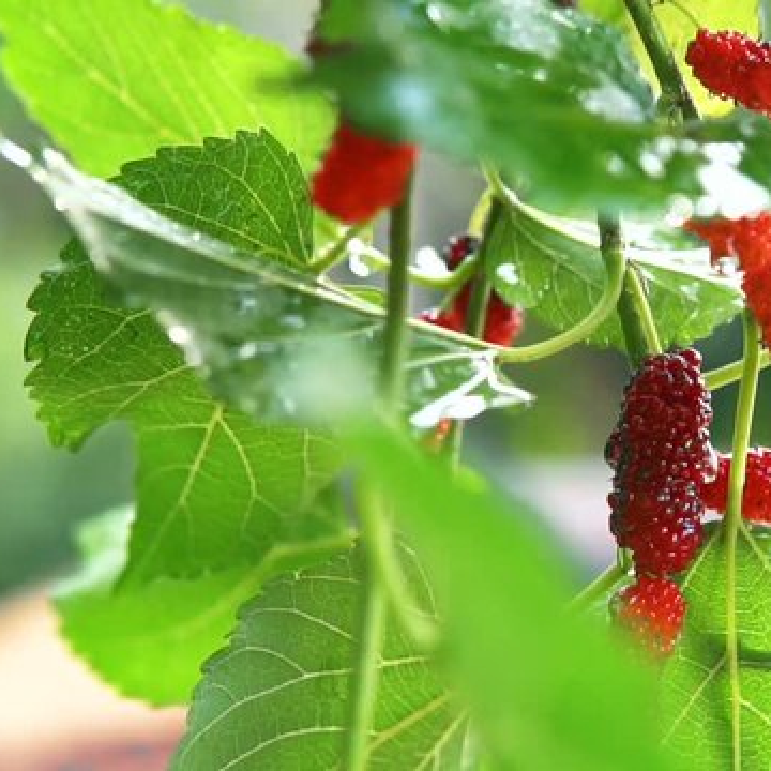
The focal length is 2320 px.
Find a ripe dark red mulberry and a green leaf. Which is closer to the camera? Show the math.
Ripe dark red mulberry: pixel (662, 463), depth ≈ 30.1 cm
Green leaf: pixel (260, 311), depth ≈ 24.9 cm
Compare the depths: 24.9 < 30.1
Closer: green leaf
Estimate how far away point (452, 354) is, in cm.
27.9
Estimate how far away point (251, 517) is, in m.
0.362
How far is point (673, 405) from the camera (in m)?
0.296
